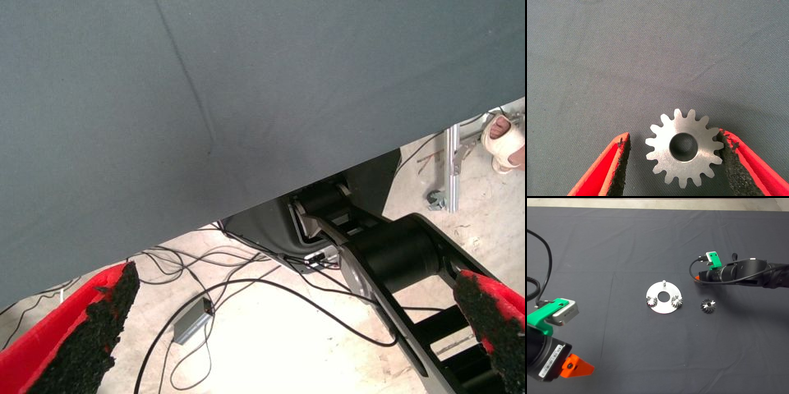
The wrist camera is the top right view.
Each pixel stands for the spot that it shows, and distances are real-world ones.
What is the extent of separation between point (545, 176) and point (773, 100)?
16.8 cm

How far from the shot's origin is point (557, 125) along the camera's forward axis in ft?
0.395

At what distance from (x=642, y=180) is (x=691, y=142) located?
4.2cm

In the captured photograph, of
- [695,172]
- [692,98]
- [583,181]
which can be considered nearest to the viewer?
[583,181]

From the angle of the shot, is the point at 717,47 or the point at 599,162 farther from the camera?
the point at 717,47

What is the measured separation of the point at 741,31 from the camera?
113mm

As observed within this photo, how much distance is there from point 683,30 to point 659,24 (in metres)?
0.019

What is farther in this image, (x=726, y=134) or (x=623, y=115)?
(x=623, y=115)

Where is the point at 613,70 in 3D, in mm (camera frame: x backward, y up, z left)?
(-122, 19, 36)

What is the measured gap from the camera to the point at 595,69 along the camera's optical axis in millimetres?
125

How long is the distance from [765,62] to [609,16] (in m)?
0.126

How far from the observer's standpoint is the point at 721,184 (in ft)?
0.323

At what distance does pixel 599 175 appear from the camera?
64 mm

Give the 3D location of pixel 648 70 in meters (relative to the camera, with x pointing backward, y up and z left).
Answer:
(-0.118, 0.019, 0.009)

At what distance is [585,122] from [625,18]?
0.088 metres

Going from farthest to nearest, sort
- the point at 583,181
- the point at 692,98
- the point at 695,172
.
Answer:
the point at 692,98 > the point at 695,172 > the point at 583,181

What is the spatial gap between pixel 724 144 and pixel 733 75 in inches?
2.02

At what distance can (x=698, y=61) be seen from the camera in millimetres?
114

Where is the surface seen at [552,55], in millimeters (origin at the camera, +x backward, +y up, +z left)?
(-135, 35, 94)

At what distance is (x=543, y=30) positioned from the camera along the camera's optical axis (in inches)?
5.55

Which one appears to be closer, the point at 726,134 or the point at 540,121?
the point at 726,134

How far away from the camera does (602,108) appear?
11.8 centimetres

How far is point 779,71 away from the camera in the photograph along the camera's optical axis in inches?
4.18
